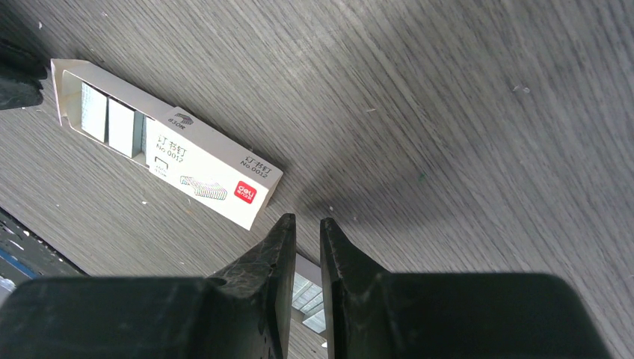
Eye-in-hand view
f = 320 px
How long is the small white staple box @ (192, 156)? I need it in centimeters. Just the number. 10.2
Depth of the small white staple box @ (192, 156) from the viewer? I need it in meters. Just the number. 0.127
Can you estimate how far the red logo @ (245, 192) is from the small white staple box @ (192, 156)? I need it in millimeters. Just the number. 25
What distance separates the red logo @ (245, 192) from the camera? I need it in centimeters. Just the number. 12.8
